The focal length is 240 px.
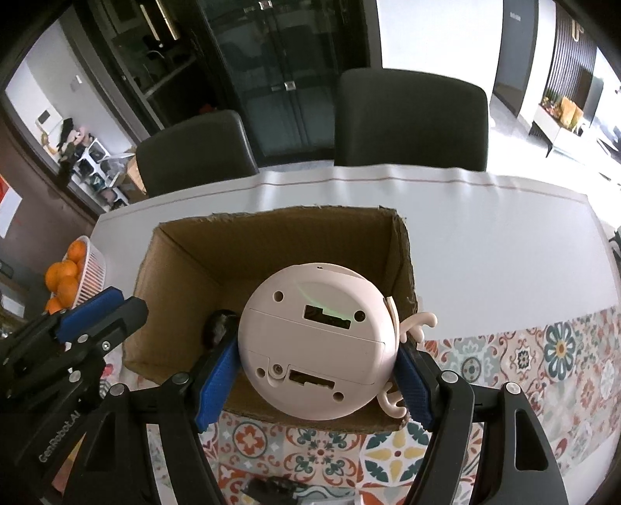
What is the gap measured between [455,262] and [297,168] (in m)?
1.356

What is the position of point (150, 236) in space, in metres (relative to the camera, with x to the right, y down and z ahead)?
(-0.355, -0.068, 0.430)

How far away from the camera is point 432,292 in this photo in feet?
0.922

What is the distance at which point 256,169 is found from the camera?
46.4cm

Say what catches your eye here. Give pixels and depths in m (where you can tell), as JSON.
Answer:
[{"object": "patterned cloth", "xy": [543, 357]}, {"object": "pink round toy", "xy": [316, 344], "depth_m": 0.088}, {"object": "white table", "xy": [505, 249], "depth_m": 0.281}]

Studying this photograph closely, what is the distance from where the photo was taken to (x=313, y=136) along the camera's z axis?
4.345ft

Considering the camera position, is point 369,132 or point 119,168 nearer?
point 369,132

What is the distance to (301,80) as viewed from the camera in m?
0.969

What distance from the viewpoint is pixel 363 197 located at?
0.364 m

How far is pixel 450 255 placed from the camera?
0.297 metres

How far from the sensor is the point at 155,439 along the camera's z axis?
0.247 metres

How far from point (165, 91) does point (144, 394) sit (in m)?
2.203

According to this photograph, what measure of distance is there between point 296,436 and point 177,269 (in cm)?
24.1

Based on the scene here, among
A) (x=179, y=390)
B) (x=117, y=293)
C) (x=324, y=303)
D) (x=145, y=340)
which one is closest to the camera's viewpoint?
(x=179, y=390)

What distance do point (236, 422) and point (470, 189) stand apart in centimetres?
51.1

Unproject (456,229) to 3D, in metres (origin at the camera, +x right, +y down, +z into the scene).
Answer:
(0.214, -0.057, 0.311)

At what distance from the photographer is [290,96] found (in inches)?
42.05

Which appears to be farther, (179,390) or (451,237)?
(451,237)
